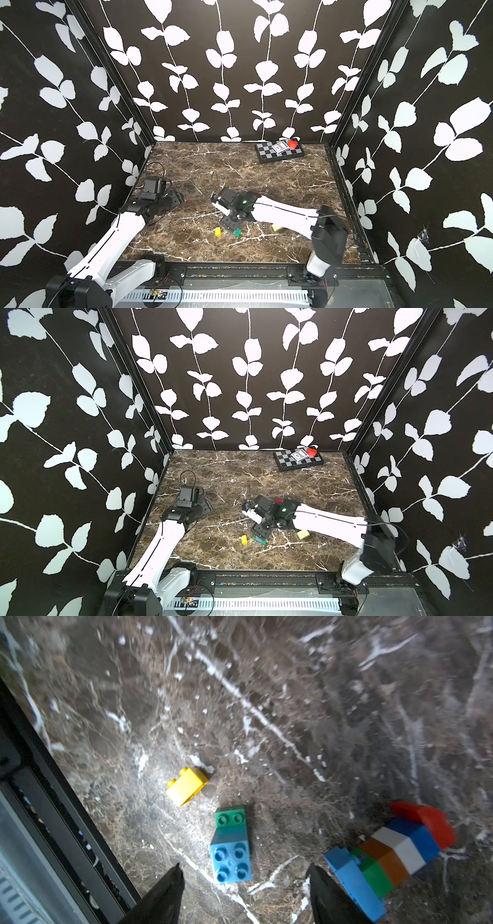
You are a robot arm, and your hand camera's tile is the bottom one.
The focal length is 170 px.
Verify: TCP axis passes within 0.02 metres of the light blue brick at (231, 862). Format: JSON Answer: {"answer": false}
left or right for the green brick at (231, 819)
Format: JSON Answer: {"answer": "left"}
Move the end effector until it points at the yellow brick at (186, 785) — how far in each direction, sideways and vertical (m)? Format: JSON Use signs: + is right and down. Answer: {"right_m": -0.056, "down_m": -0.005}
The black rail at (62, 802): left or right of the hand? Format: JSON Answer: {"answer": "left"}
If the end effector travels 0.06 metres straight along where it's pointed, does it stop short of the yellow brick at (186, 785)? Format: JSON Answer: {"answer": true}
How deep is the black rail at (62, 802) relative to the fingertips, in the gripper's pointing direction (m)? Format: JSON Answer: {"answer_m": 0.096}
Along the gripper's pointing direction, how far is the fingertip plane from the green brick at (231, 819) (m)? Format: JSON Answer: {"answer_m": 0.077}
